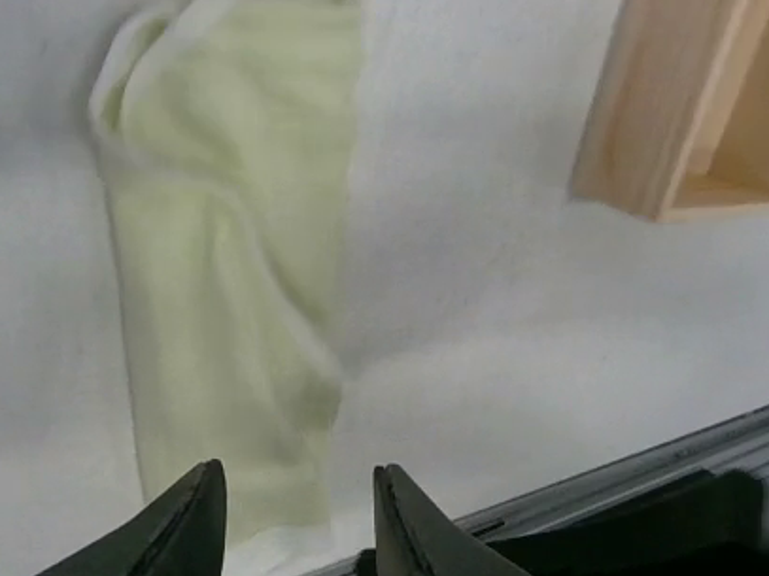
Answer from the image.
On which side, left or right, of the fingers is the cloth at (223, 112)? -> left
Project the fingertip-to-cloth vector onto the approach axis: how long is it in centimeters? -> 13.7 cm
